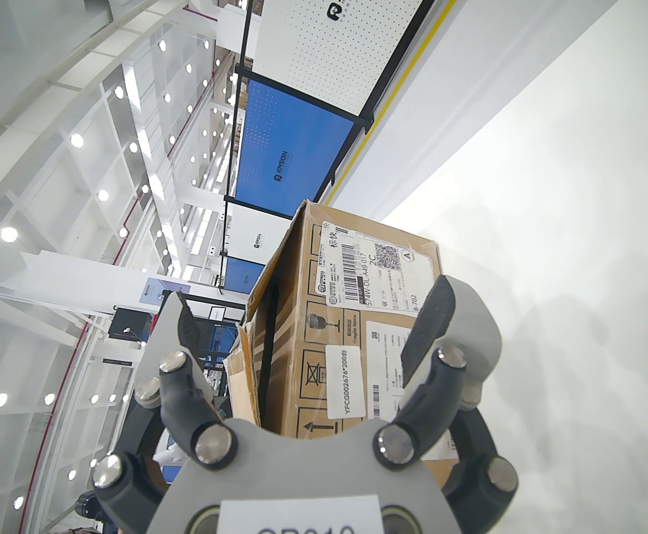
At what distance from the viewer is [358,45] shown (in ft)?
5.373

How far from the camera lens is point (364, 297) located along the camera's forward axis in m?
0.214

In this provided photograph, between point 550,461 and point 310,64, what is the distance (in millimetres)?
2354

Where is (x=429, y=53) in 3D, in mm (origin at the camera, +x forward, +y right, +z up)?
(1440, 736, 1396)

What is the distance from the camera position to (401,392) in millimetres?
191

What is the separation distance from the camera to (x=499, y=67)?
0.932 m

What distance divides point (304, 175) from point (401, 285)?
2722mm

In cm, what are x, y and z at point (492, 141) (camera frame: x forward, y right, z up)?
(23.7, 18.5, 13.4)

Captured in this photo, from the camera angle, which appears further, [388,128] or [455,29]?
[388,128]

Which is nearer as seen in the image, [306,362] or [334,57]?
[306,362]

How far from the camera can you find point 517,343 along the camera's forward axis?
0.597 ft

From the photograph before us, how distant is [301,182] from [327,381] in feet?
9.385

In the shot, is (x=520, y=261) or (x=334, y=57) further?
(x=334, y=57)

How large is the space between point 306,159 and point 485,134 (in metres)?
2.511

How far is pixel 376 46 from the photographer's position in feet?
5.364

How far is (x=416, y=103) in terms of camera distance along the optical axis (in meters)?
1.502

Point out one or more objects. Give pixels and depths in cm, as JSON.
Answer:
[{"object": "box", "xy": [354, 314], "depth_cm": 20.5}]

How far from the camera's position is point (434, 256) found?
267 millimetres
